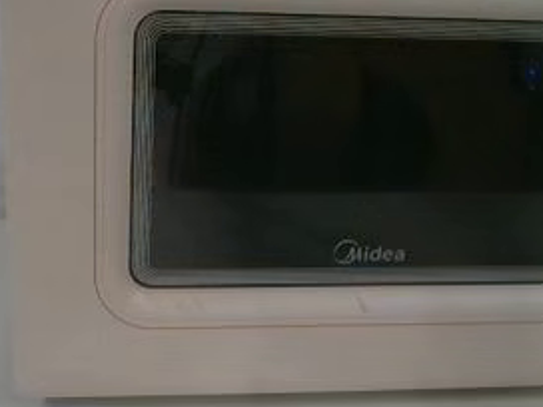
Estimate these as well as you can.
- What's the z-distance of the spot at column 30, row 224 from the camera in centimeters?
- 33.0 centimetres
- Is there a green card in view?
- no
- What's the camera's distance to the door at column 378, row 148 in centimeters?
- 36.3 centimetres
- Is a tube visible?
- no
